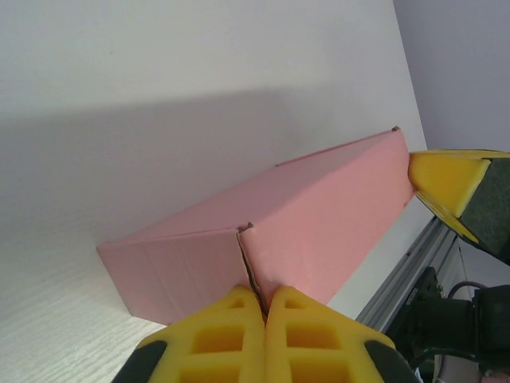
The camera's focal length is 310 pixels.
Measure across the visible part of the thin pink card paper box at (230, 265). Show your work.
True span ≈ 17.1 cm
Opposite edges: (130, 311), (411, 185)
Span in pixels = √((411 - 130)² + (311 - 185)²) = 308 px
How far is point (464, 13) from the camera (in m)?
0.493
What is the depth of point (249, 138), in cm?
23.8
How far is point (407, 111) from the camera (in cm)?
53.6
